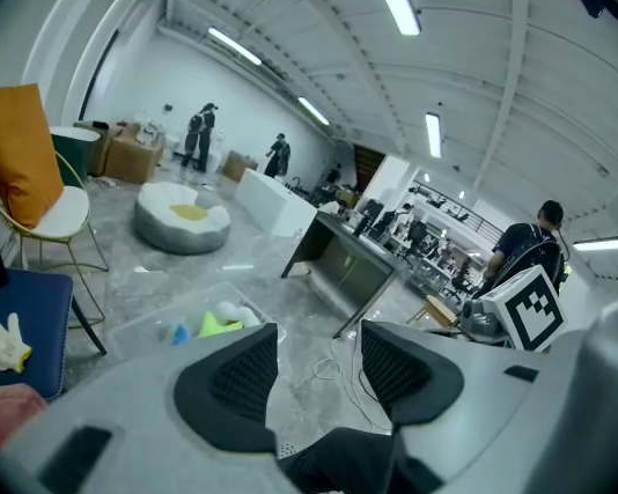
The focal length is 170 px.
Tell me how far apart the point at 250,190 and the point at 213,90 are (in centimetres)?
289.0

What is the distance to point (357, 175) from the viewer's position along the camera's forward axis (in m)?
5.343

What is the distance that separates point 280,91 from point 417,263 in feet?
18.141

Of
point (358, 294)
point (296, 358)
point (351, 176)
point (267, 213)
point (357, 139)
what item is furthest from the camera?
point (351, 176)

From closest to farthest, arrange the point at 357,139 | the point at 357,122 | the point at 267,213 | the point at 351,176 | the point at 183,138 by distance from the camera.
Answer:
the point at 267,213 < the point at 183,138 < the point at 357,122 < the point at 357,139 < the point at 351,176

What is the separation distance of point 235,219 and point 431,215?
5063mm

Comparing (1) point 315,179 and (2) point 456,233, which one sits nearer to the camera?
(2) point 456,233

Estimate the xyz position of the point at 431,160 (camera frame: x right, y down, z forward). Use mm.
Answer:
(2985, -2112, 3467)

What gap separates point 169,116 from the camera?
2.682 meters

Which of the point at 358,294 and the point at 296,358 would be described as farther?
the point at 358,294

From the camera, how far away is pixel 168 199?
4.157ft

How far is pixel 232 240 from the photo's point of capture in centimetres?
179.4

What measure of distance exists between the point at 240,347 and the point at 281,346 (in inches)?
44.74

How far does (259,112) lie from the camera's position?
382.1 cm

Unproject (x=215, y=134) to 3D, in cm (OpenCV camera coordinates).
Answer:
(-225.8, -266.7, 348.1)

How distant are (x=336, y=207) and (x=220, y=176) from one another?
2782 mm

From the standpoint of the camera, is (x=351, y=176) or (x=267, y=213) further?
(x=351, y=176)

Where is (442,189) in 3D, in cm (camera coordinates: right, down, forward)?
(382.0, -163.2, 411.3)

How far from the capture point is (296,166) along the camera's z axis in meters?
5.430

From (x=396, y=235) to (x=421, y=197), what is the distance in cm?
184.9

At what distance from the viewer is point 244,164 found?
3.954m

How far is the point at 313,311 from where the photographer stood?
1.471 metres

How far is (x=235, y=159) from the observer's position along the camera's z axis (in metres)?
3.980
